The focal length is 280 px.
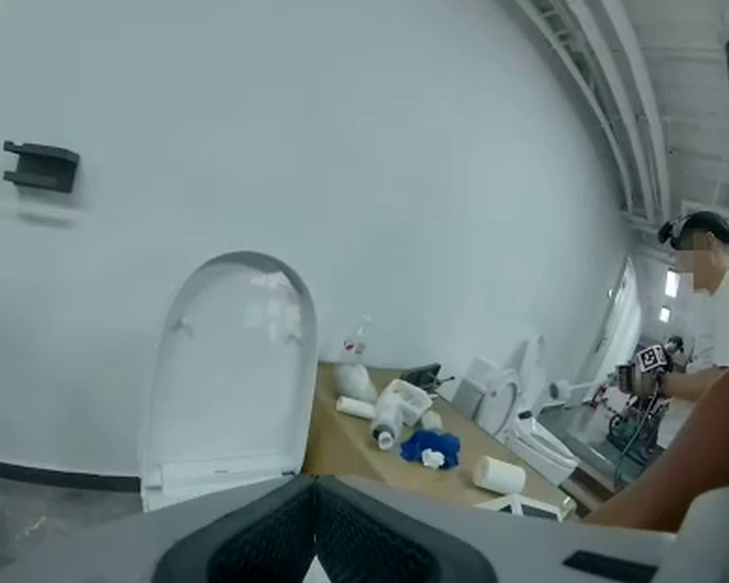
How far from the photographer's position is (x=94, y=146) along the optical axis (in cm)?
46.6

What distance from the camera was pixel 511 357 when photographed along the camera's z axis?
1.591 meters

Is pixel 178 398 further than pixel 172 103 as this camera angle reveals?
No

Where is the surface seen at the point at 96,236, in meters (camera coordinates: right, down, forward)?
(-0.646, -0.166, 0.512)

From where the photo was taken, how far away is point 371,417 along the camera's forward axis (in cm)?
69.3

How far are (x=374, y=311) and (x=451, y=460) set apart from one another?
540mm

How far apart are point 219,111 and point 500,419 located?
155.1cm

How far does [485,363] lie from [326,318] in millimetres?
717

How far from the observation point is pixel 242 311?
55.1 centimetres

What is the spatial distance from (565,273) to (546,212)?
0.540m

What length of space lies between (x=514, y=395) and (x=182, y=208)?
4.797ft

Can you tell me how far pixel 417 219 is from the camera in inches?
39.77

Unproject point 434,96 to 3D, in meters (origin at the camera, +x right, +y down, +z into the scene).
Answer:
(0.267, -0.694, 0.944)

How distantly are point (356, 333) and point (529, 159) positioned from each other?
1.222 metres

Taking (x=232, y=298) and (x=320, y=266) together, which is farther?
(x=320, y=266)

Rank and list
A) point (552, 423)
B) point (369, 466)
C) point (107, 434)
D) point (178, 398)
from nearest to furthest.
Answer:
point (178, 398) < point (369, 466) < point (107, 434) < point (552, 423)

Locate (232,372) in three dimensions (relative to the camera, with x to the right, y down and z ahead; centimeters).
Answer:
(-27.9, 17.1, 54.0)

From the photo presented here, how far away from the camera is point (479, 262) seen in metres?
1.233

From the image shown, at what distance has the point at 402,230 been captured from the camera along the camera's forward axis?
98.4 cm

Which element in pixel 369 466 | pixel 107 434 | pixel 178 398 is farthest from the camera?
pixel 107 434

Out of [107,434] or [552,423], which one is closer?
[107,434]

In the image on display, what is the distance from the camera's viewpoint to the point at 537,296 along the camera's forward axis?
1.596m

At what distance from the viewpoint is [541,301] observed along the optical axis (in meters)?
1.643
